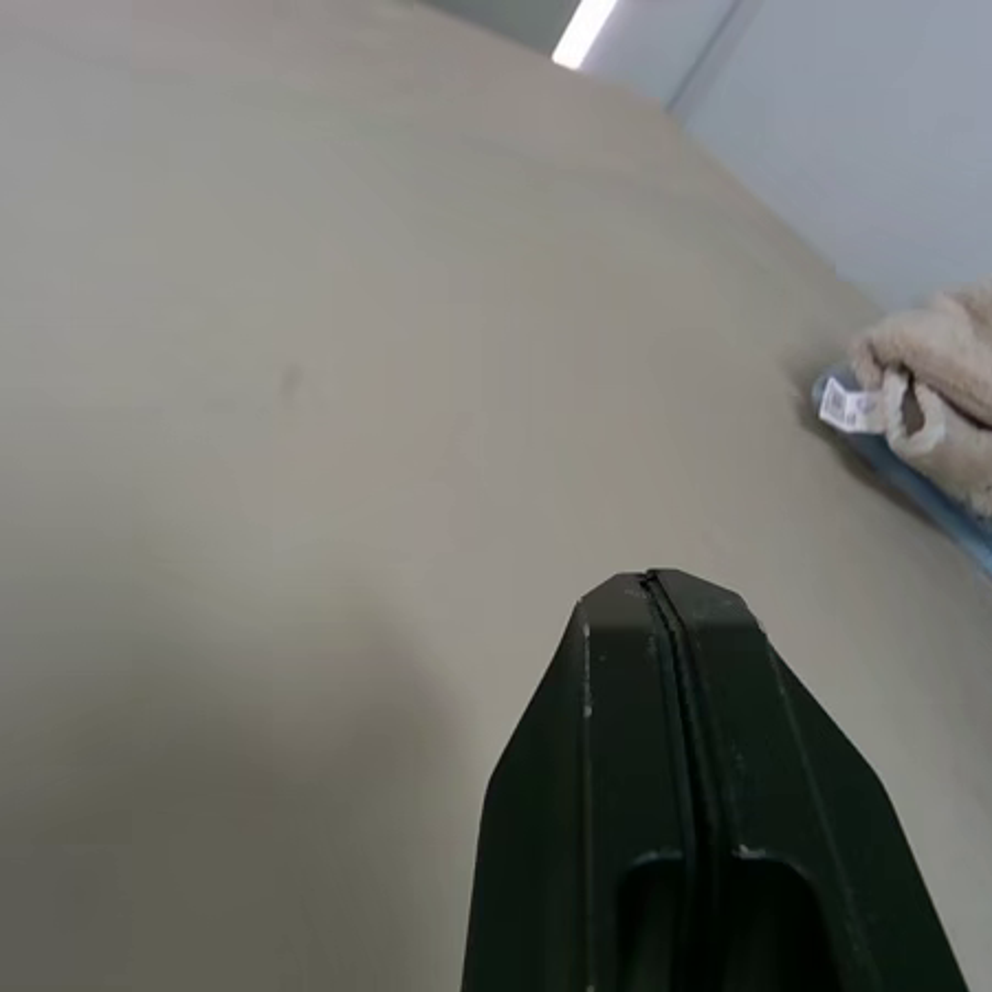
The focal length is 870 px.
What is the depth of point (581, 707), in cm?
6.7
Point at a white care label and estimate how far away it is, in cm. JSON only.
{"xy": [854, 412], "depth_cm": 37.4}
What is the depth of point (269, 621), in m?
0.158
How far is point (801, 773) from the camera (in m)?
0.064
